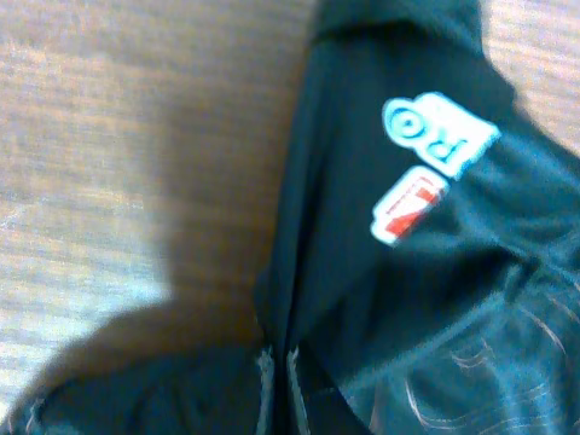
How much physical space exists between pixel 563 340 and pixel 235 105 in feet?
0.54

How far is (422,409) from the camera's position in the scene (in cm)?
15.2

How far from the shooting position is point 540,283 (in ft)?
0.53

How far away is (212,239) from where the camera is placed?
0.489 feet

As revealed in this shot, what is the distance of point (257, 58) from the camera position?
0.15 meters

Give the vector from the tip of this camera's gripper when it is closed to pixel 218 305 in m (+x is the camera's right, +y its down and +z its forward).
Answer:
(-0.024, 0.000, 0.055)

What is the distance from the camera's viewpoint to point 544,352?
163 millimetres

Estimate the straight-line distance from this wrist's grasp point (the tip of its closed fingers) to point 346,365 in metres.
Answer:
0.06

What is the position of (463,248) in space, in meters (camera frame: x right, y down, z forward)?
(0.068, 0.012, 0.155)

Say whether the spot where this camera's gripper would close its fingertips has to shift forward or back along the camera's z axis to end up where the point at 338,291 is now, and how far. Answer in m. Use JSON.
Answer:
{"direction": "forward", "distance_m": 0.048}

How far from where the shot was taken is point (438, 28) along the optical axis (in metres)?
0.15

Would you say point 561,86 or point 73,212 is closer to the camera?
point 73,212

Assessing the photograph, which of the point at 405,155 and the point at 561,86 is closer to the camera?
the point at 405,155

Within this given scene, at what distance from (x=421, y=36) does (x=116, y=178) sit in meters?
0.13

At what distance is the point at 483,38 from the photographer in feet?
0.53

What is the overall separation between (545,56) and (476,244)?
87 mm

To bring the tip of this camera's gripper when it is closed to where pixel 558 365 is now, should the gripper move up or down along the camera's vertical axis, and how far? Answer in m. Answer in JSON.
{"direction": "down", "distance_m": 0.028}

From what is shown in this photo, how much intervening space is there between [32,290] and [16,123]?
60 millimetres

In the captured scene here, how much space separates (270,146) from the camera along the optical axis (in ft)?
0.49

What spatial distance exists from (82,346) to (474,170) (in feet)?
0.54

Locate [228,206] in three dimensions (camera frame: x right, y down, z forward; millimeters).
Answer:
(-23, -4, 150)

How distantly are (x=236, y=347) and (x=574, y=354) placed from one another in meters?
0.14

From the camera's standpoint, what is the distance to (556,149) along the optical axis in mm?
164

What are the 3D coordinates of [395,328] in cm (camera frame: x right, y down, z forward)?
(4.0, 4.2, 14.8)
